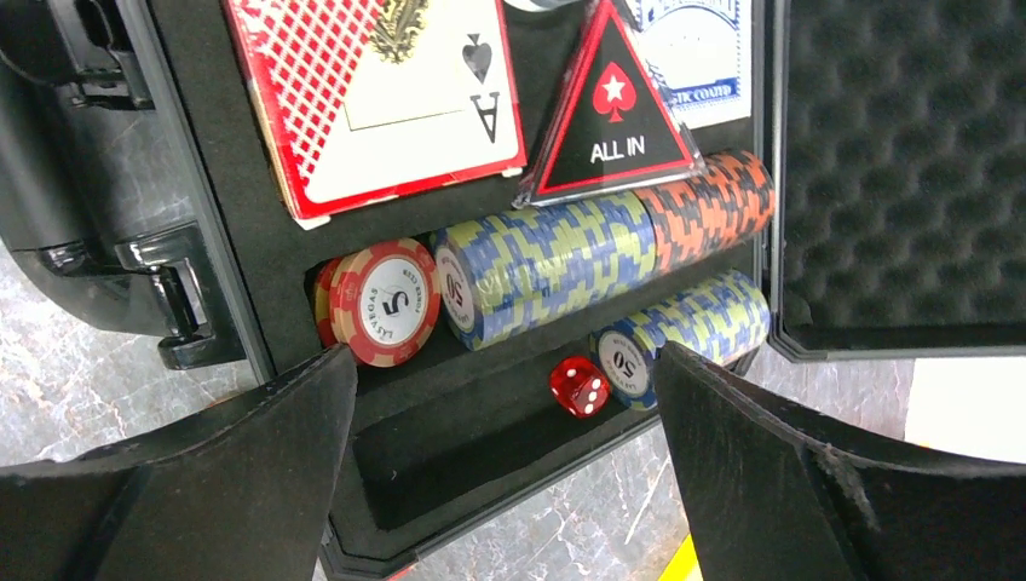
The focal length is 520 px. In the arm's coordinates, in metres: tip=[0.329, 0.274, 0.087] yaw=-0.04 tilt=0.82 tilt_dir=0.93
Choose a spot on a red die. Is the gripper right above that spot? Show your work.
Red die: pixel (578, 384)
Spot straight below the gripper: (489, 342)
Error right in the image ≈ 0.050 m
Error up in the image ≈ -0.033 m
Image right, in the arm's axes = (cos(yaw), sin(yaw)) = (cos(-0.04), sin(-0.04)) = (0.999, -0.040)
Image up, in the arm's axes = (-sin(yaw), cos(yaw)) = (0.040, 0.999)
Move = error right × image right + error up × image up = 0.050 × (0.999, -0.040) + (-0.033) × (0.040, 0.999) = (0.049, -0.035) m
Goal = tip + move = (0.329, 0.274) + (0.049, -0.035) = (0.378, 0.239) m
Length of the move = √(0.049² + (-0.035)²) = 0.060 m
Lined up (within 0.02 m)? 0.060 ≥ 0.02, so no
